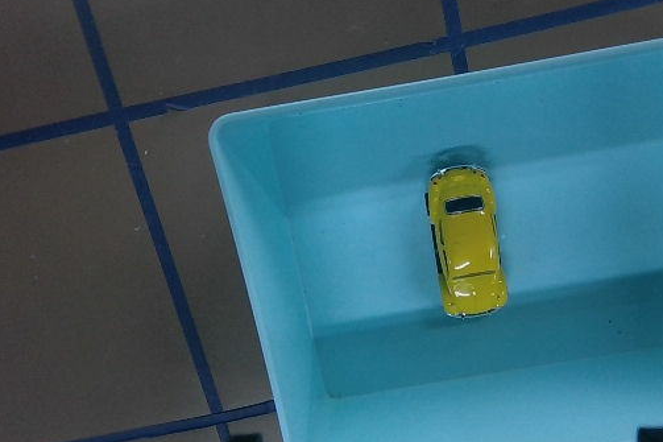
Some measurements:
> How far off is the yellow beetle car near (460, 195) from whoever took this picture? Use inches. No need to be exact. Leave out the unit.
16
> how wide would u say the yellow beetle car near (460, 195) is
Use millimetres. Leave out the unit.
43
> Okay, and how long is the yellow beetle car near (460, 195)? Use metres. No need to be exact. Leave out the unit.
0.11
